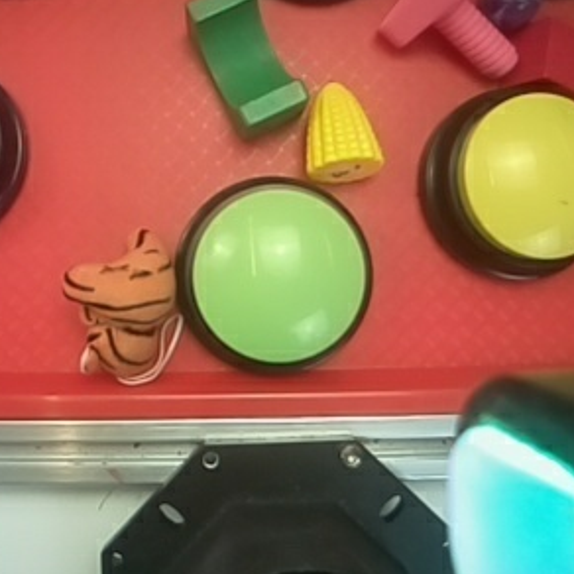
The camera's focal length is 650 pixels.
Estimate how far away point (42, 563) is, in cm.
29.9
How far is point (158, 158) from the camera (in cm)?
30.4
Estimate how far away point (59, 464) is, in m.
0.300
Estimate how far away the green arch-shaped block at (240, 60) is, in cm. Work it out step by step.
True size: about 3.0 cm
Edge pixels: (211, 76), (271, 45)
Size in pixels = sqrt((271 - 211)^2 + (76 - 45)^2) = 68 px
Distance = focal length * true size / size in pixels = 650 * 3.0 / 68 = 28.7 cm
